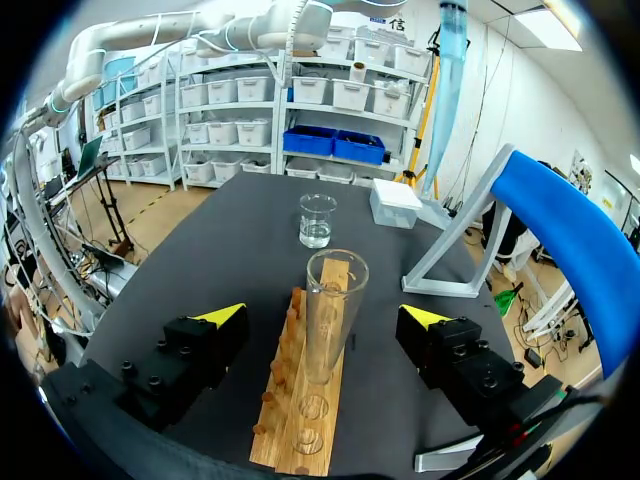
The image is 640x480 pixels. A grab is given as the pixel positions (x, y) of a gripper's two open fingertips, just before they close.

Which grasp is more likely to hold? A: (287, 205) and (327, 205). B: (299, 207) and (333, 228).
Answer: B

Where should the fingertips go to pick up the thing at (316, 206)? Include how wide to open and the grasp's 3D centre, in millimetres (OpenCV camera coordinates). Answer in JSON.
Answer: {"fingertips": [[293, 215], [339, 220]], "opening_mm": 84, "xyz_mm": [-14, -29, 384]}

